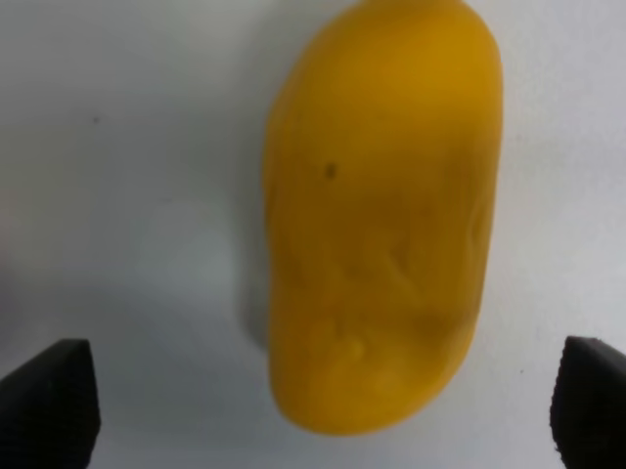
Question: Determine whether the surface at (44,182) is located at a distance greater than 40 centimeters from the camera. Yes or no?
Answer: no

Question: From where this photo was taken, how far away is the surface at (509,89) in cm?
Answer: 17

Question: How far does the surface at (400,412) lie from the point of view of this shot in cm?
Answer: 15

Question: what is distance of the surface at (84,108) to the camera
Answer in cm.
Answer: 18

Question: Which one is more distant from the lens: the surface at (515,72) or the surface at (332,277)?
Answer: surface at (515,72)

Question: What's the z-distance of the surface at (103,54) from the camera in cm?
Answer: 18

